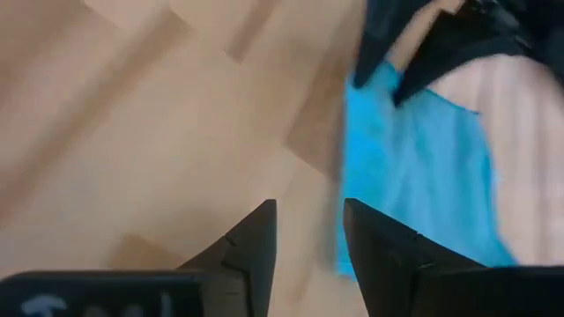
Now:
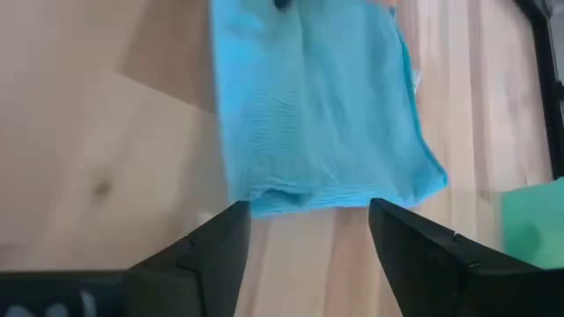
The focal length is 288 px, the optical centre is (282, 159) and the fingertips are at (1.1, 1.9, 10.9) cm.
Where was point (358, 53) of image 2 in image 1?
[448, 151]
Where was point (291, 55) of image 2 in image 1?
[404, 149]
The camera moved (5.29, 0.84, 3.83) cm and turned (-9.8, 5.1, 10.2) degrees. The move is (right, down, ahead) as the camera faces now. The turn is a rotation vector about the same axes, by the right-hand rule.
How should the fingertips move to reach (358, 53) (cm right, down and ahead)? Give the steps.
In image 1: (448, 151)
Lens distortion: small
With the camera's turn undone = (448, 151) rotated by (9.8, -5.1, -10.2) degrees = (411, 76)
Parallax in x = 411 − 358 = 53 px
Pixels from centre = 411 − 282 = 129 px
Depth = (focal length × move right − pixels from centre × move ahead) / parallax = (288 × 5.29 − 129 × 3.83) / 53 = (1523.52 − 494.07) / 53 = 1029.45 / 53 = 19.4 cm
Right of the camera ≈ 5.1 cm
Down from the camera ≈ -7.3 cm
Offset = (right, down, depth) − fingertips = (5.1, -7.3, 19.4) − (1.1, 1.9, 10.9) = (4.0, -9.2, 8.5) cm
Would the fingertips close on that exact spot? no
